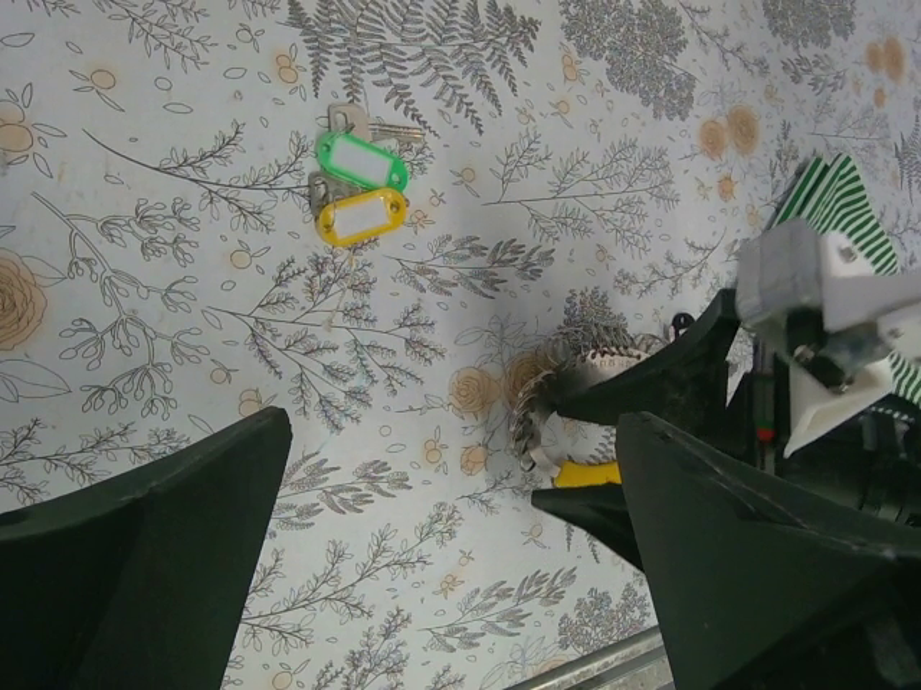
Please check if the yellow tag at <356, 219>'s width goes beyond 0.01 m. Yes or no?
yes
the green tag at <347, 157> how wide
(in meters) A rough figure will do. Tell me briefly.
0.02 m or so.
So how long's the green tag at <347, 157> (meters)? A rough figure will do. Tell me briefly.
around 0.05 m
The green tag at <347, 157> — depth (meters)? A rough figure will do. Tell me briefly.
Looks like 0.28 m.
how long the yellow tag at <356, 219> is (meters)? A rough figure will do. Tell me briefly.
Around 0.05 m long.
